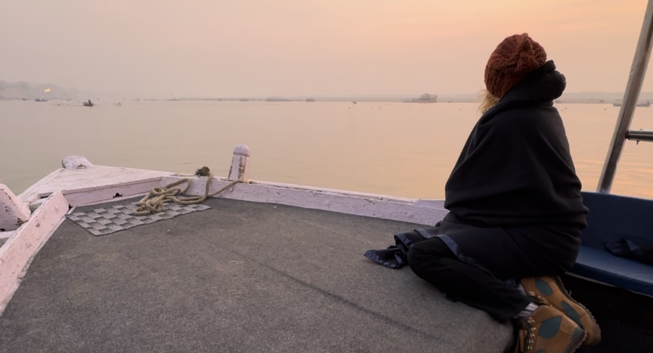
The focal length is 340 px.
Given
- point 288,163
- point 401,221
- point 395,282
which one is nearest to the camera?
point 395,282

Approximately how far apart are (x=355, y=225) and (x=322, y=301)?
1297mm

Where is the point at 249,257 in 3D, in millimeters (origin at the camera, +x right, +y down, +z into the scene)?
(-549, 579, 2370)

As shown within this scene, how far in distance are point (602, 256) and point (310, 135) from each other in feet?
78.1

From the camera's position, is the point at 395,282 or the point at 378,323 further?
the point at 395,282

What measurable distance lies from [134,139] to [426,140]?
18828 millimetres

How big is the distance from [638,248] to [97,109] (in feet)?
284

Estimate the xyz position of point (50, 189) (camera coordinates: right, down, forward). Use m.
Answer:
(-2.91, 0.14, 3.48)

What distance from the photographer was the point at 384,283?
2.05m

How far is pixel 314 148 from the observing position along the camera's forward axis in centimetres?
1998

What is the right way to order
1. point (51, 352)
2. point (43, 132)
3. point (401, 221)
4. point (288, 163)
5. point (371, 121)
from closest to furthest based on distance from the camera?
point (51, 352), point (401, 221), point (288, 163), point (43, 132), point (371, 121)

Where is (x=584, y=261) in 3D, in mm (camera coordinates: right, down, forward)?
(1649, 546, 2230)

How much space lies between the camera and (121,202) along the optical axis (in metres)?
3.56

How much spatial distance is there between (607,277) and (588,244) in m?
0.55

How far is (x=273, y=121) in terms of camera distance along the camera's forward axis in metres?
38.4

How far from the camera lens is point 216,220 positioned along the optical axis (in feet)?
10.3

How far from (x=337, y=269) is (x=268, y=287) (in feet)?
1.56

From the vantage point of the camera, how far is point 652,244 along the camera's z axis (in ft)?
7.71

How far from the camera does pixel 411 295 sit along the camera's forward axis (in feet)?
6.30

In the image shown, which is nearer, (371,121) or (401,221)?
(401,221)

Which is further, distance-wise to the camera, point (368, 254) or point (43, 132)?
point (43, 132)

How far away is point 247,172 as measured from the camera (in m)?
4.07

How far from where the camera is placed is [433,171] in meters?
14.1
